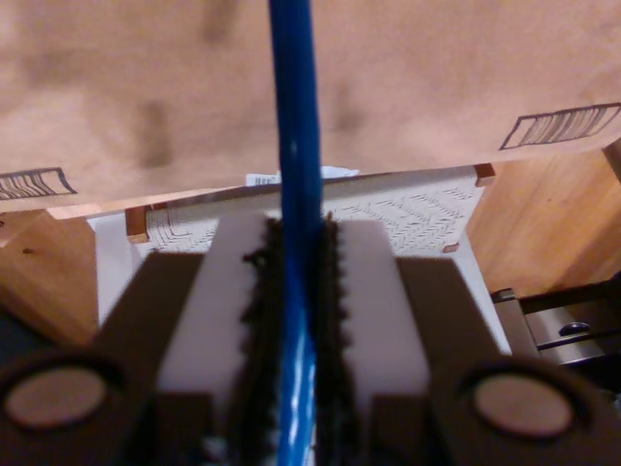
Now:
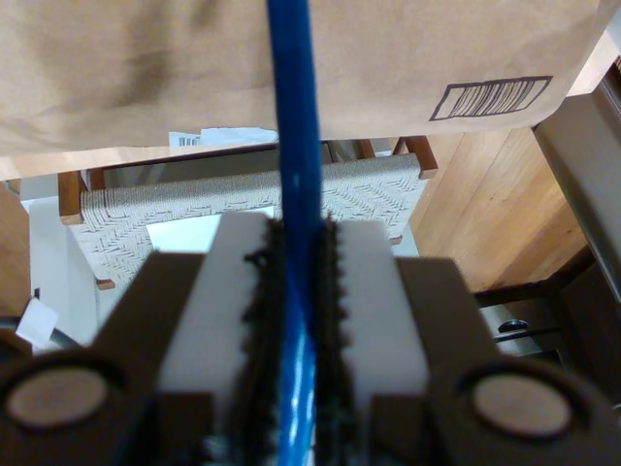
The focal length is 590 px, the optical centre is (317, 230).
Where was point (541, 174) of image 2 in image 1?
[602, 173]
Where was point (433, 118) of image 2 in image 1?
[502, 148]
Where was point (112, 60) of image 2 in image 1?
[200, 115]
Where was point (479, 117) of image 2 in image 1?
[549, 144]
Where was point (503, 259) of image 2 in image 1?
[562, 261]
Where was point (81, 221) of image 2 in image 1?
[147, 240]
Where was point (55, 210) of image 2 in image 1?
[123, 230]
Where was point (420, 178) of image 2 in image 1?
[477, 185]
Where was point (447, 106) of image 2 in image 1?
[517, 136]
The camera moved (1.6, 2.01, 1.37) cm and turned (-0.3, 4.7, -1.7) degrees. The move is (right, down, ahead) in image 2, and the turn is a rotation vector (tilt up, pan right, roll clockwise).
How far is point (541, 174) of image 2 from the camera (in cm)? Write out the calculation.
Same point in image 1: (602, 173)
Lens distortion: small
With the camera's turn undone = (602, 173) rotated by (0.3, -4.7, 1.7) degrees = (546, 179)
Shift in x = 546 - 541 = 5 px, too small to triangulate
Depth ≈ 219.9 cm
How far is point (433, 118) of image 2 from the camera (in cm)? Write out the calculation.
Same point in image 1: (502, 148)
Lens distortion: small
With the camera's turn undone = (502, 148) rotated by (0.3, -4.7, 1.7) degrees = (453, 151)
Shift in y = 151 - 118 = 33 px
Pixels from centre = 151 - 230 = -79 px
Depth = (focal length × move down - pixels from centre × move ahead) / shift = (590 × 2.01 - (-79) × 1.37) / 33 = (1185.9 - (-108.23)) / 33 = 1294.13 / 33 = 39.2 cm
